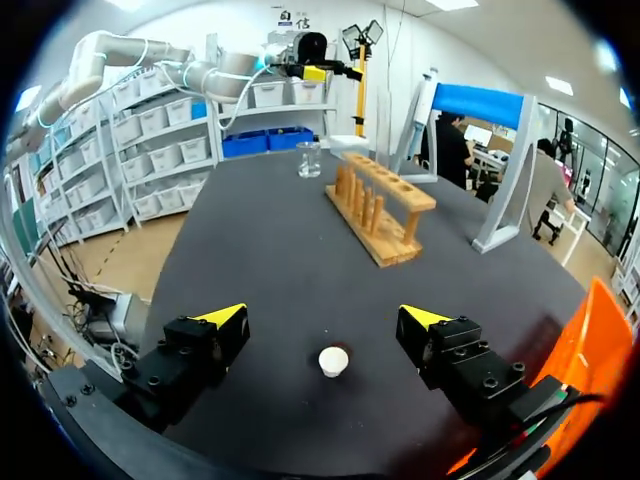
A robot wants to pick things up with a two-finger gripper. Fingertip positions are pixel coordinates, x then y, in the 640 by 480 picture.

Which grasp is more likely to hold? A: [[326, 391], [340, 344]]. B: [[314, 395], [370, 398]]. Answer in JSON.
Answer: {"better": "A", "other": "misses"}

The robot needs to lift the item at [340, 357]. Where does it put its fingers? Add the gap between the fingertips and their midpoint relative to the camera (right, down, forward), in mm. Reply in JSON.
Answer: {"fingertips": [[306, 364], [358, 368]], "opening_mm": 43, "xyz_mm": [7, 109, 148]}

